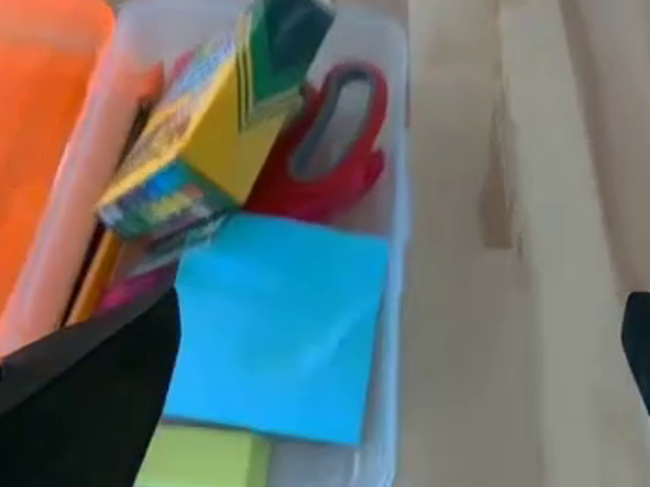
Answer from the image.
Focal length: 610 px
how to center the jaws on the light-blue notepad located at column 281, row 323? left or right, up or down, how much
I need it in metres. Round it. 0.04 to the left / 0.06 down
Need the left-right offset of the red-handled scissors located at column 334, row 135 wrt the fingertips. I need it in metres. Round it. 0.02 to the left
